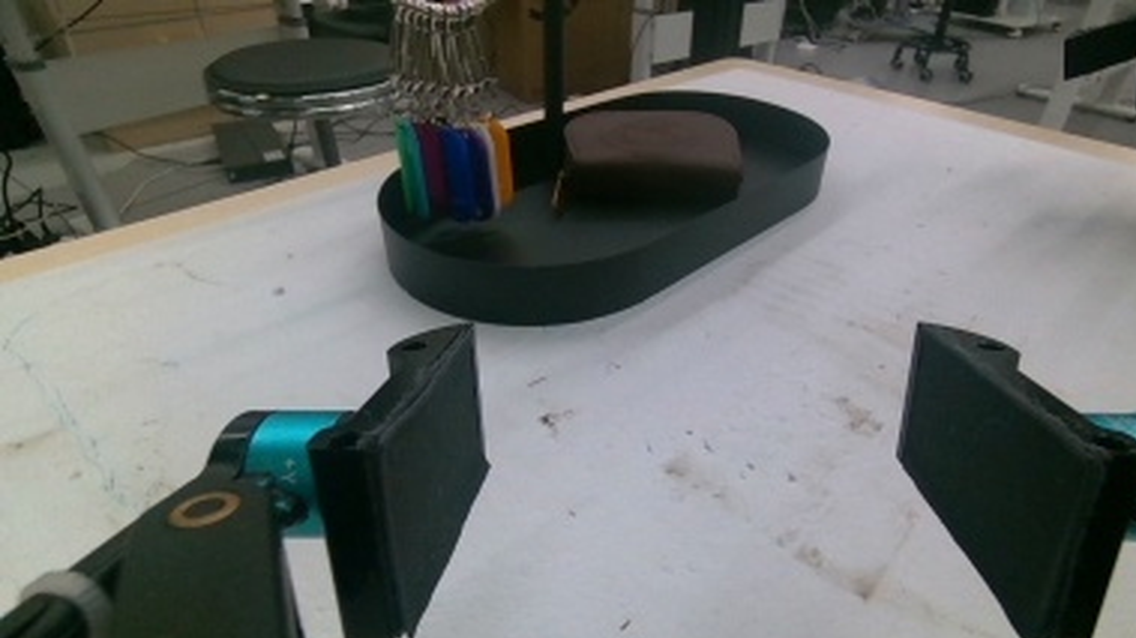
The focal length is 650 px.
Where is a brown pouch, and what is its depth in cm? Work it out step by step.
Position in the image: (645, 157)
Edges: (565, 162), (738, 152)
Apparent span = √((738 − 565)² + (162 − 152)²) = 173 px
Physical span ≈ 10.3 cm
Distance = focal length × physical span ÷ apparent span = 650 × 10.3 ÷ 173 = 38.7 cm
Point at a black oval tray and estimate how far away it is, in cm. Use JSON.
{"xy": [532, 268], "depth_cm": 26.7}
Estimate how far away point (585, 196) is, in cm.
38.7
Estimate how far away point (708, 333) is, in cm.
28.6
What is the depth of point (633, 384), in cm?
25.6
